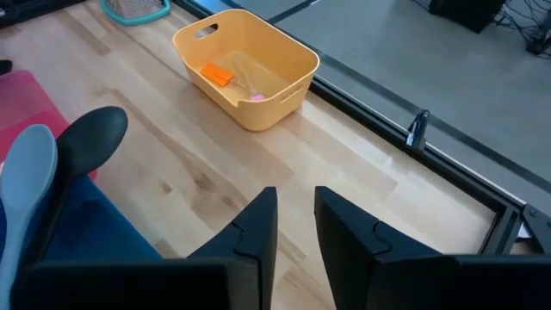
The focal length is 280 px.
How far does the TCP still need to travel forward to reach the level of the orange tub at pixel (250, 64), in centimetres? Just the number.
43.2
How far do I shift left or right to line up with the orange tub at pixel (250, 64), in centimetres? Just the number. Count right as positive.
-5.4
